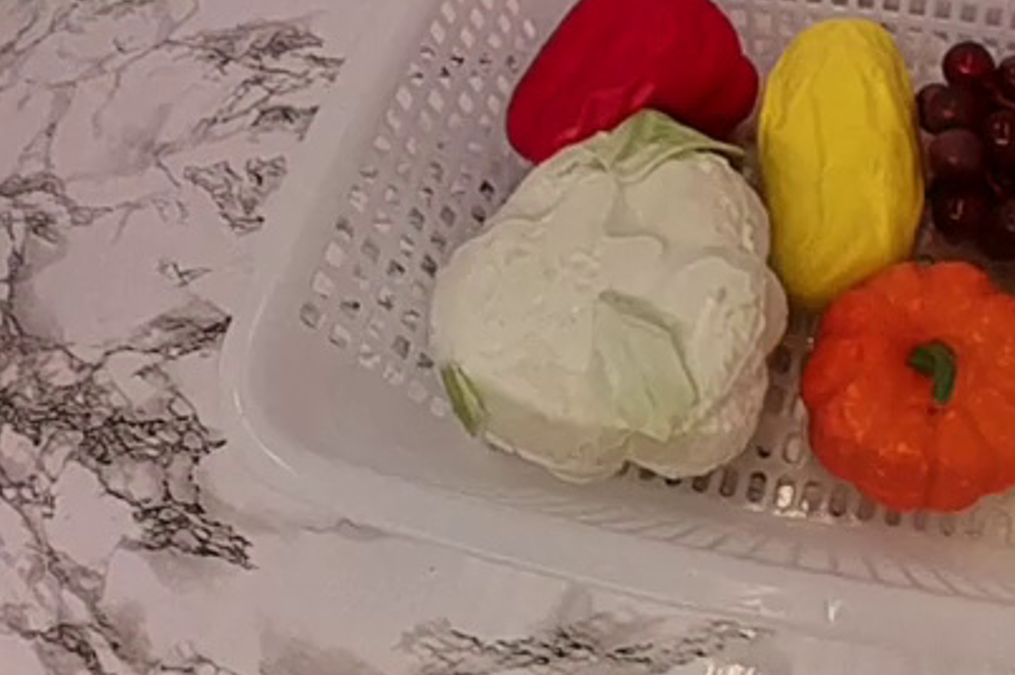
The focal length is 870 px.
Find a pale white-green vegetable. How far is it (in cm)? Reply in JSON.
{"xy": [610, 316], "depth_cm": 23.7}
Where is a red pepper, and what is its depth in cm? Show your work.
Location: (646, 44)
Opposite edges: (525, 73), (740, 46)
Span in pixels = √((740 - 525)² + (73 - 46)²) = 217 px
Real span ≈ 8.1 cm
Depth = focal length · real span / span in pixels = 870 · 8.1 / 217 = 32.5 cm
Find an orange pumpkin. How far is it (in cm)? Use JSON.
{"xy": [930, 374], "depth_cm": 23.8}
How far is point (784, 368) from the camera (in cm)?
31.1
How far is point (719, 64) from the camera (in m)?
0.303
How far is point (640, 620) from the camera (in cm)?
28.2
